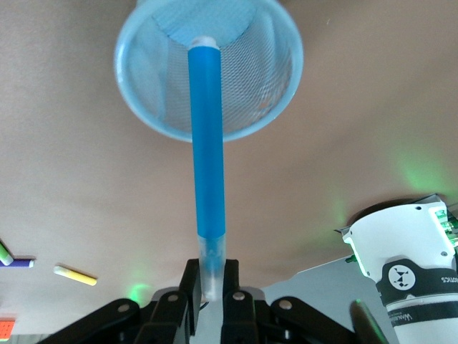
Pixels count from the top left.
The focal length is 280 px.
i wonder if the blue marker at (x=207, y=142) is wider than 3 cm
no
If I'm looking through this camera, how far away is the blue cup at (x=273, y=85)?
16.1 cm
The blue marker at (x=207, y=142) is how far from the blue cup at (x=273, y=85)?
6.0 cm
